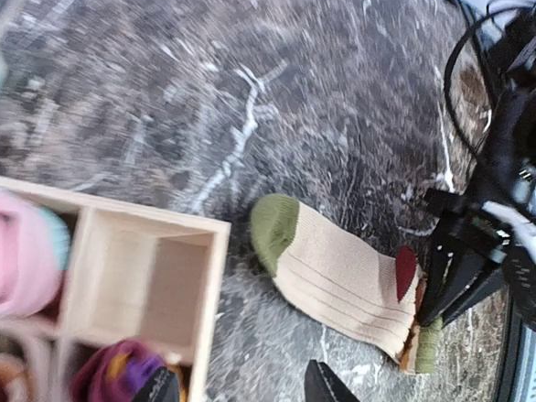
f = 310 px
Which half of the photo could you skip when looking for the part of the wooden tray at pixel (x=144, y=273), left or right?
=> right
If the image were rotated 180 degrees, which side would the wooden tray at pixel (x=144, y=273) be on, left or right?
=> right
